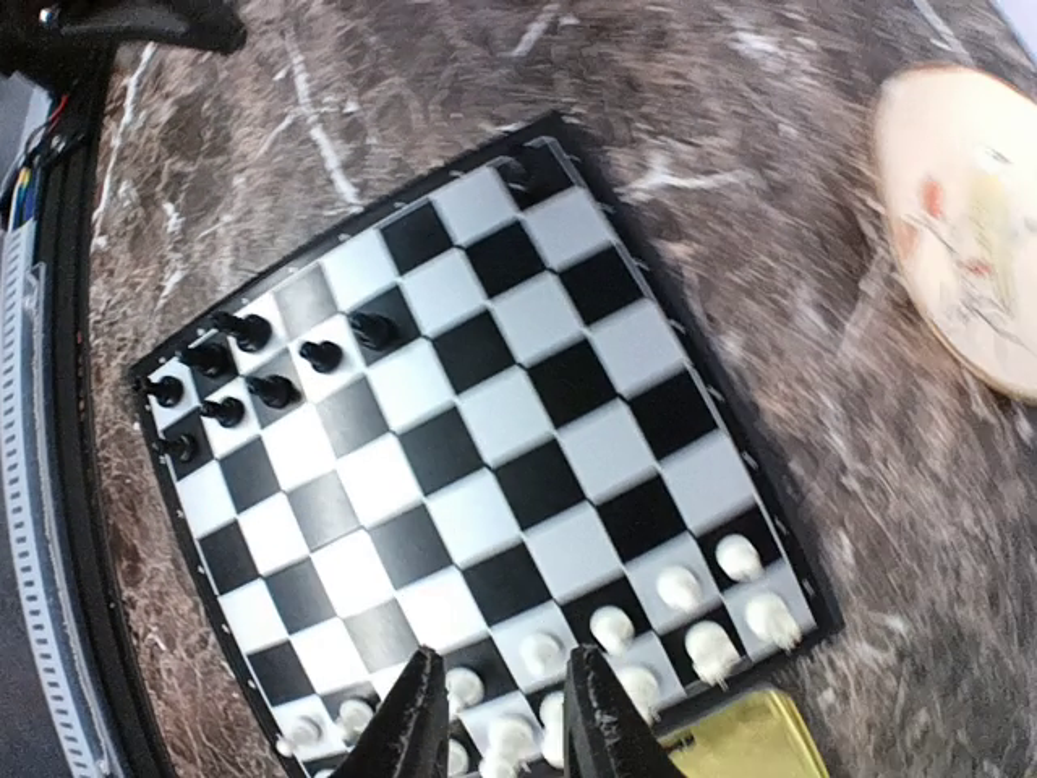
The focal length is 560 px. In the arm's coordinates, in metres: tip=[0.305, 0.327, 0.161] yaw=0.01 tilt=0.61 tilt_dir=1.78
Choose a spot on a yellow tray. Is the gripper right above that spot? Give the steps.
Yellow tray: at (757, 736)
Where the gripper would land: (551, 563)
Error right in the picture ≈ 0.098 m
Error up in the picture ≈ -0.093 m
Picture right, in the arm's axes = (cos(yaw), sin(yaw)) = (cos(0.01), sin(0.01)) = (1.000, 0.010)
Picture up, in the arm's axes = (-sin(yaw), cos(yaw)) = (-0.010, 1.000)
Move = error right * picture right + error up * picture up = 0.098 * (1.000, 0.010) + (-0.093) * (-0.010, 1.000) = (0.099, -0.092) m
Goal = tip + move = (0.305, 0.327) + (0.099, -0.092) = (0.404, 0.235) m
Length of the move = sqrt(0.099^2 + (-0.092)^2) = 0.135 m
Lined up (within 0.02 m)? 0.135 >= 0.02, so no
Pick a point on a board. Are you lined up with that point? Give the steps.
Board: at (495, 477)
Where the gripper would land: (551, 563)
Error right in the picture ≈ -0.024 m
Error up in the picture ≈ 0.037 m
Picture right, in the arm's axes = (cos(yaw), sin(yaw)) = (cos(0.01), sin(0.01)) = (1.000, 0.010)
Picture up, in the arm's axes = (-sin(yaw), cos(yaw)) = (-0.010, 1.000)
Move = error right * picture right + error up * picture up = -0.024 * (1.000, 0.010) + 0.037 * (-0.010, 1.000) = (-0.024, 0.037) m
Goal = tip + move = (0.305, 0.327) + (-0.024, 0.037) = (0.281, 0.364) m
Length of the move = sqrt((-0.024)^2 + 0.037^2) = 0.044 m
Lined up (within 0.02 m)? 0.044 >= 0.02, so no
